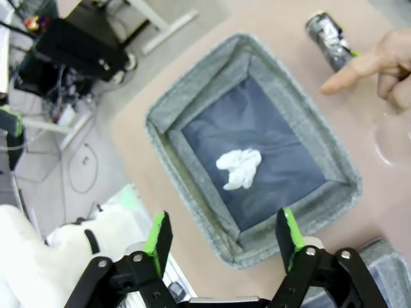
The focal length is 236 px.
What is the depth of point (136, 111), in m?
0.477
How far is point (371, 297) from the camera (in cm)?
6.1
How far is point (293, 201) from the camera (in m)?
0.342
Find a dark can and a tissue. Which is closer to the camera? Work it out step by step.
Dark can: pixel (328, 37), depth ≈ 29.5 cm
Tissue: pixel (238, 168), depth ≈ 35.5 cm
Comparison: 29.5 < 35.5
Closer to the camera: dark can
